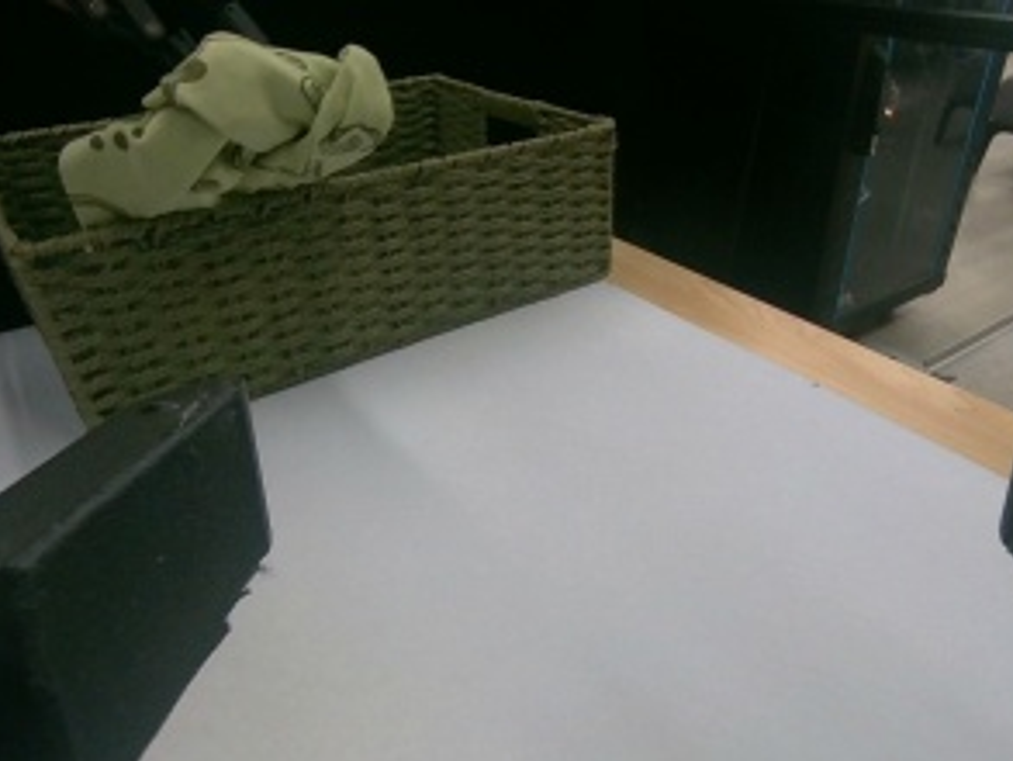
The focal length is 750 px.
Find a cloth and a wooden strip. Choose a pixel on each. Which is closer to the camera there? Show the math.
Cloth: at (240, 115), depth: about 33.5 cm
Wooden strip: at (817, 358), depth: about 54.3 cm
Comparison: 33.5 < 54.3
Closer: cloth
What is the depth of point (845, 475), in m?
0.40
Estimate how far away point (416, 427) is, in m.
0.44
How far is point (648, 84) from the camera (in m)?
1.20
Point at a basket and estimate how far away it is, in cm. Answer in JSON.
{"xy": [371, 243], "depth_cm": 45.9}
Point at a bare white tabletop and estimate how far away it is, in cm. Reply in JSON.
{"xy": [592, 589], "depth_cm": 33.3}
